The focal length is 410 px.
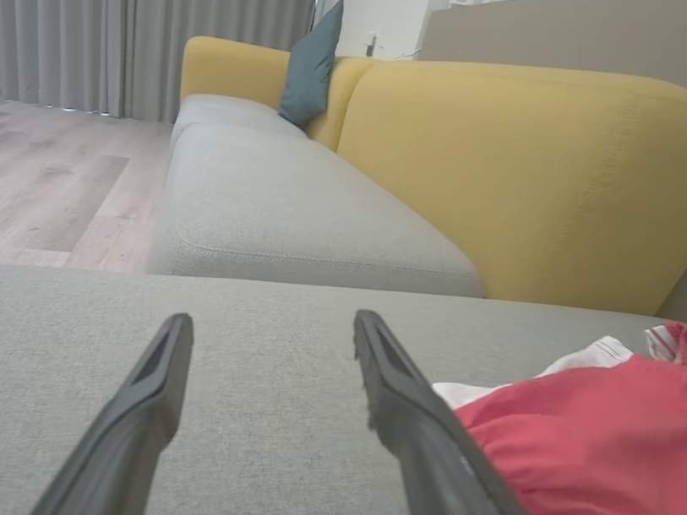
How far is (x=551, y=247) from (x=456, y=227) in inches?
8.61

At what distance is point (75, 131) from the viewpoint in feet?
7.86

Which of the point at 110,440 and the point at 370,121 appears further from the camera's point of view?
the point at 370,121

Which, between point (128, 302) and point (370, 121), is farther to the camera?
point (370, 121)

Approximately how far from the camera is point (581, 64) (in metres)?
1.10

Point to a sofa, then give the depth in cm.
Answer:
(278, 212), 69.2 cm

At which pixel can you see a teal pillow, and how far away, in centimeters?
(311,65), 181.6 centimeters

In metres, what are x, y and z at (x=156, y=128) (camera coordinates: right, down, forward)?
(-1.399, -0.980, 2.994)

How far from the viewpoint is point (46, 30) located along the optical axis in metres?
2.79

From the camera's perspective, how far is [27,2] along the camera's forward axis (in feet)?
8.80

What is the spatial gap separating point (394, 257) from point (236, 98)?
80.53 inches

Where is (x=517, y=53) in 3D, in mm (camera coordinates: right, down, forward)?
(490, -582, 1312)

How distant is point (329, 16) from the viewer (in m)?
1.83

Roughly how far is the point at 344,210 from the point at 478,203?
274 mm

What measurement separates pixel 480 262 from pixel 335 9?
57.61 inches

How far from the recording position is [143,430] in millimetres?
67

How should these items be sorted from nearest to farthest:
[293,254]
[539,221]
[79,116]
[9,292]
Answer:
[9,292], [293,254], [539,221], [79,116]

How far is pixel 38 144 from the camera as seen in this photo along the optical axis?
197.8 centimetres

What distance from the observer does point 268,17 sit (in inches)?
130.52

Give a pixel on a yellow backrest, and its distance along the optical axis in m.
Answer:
[532, 162], 0.762 m
